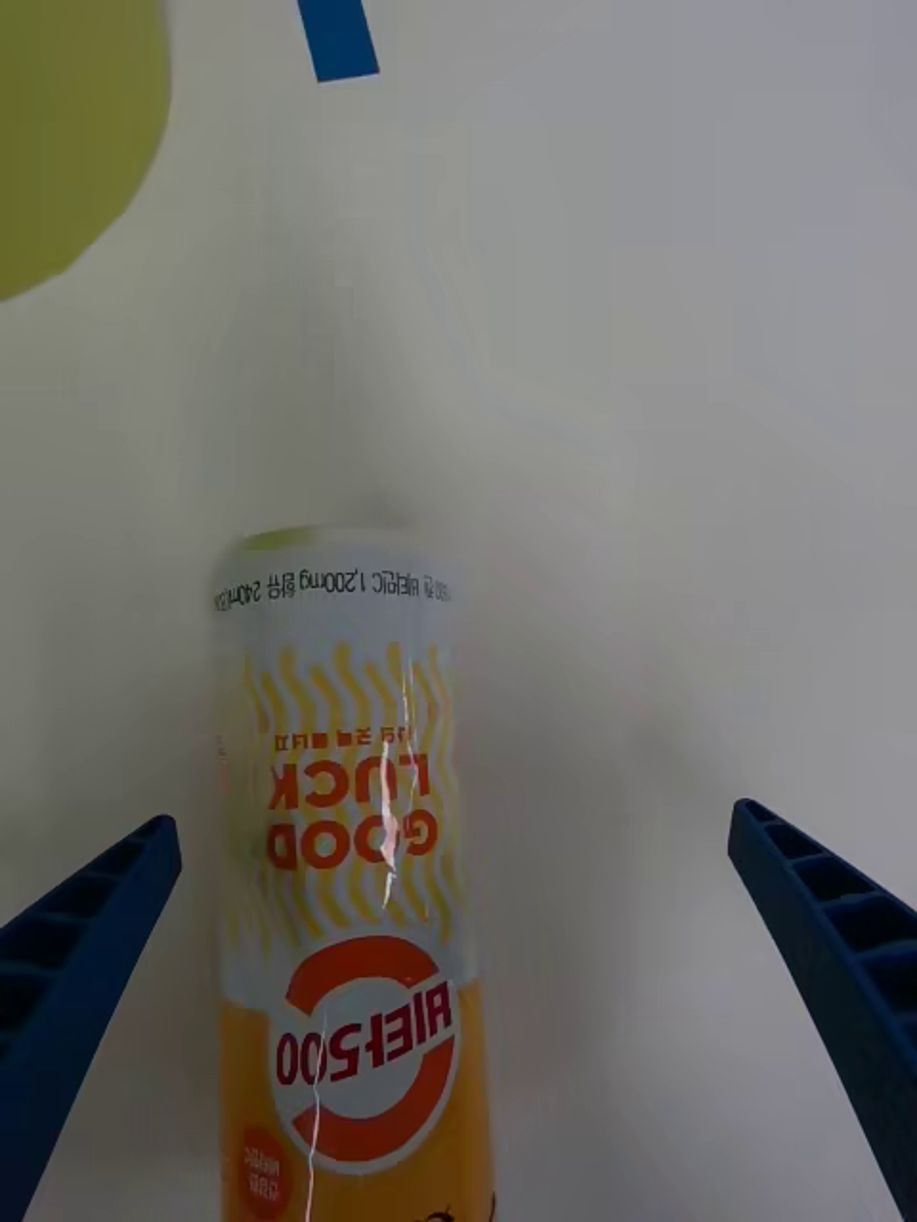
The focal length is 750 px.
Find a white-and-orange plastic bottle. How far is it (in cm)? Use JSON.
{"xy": [354, 860], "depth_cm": 13.0}
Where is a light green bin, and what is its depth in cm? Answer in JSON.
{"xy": [67, 134], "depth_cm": 20.3}
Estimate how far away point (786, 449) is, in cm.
20.8
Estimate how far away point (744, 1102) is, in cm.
17.7
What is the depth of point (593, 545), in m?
0.20
